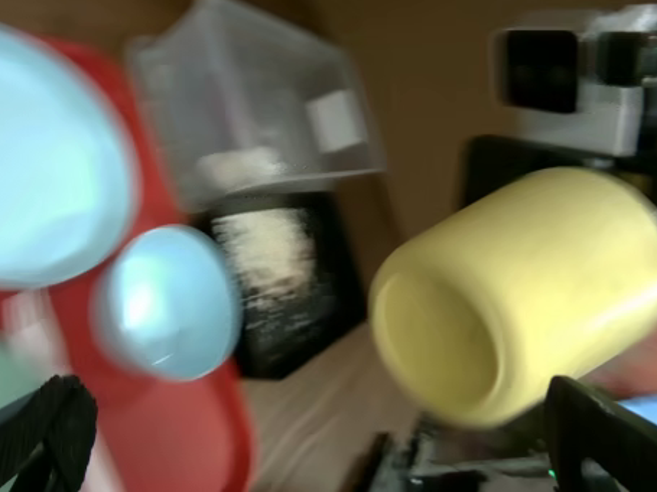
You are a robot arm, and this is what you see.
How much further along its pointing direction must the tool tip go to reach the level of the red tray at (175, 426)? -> Around 199mm.
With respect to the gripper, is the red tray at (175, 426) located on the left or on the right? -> Left.
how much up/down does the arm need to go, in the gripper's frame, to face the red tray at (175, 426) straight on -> 233mm down.
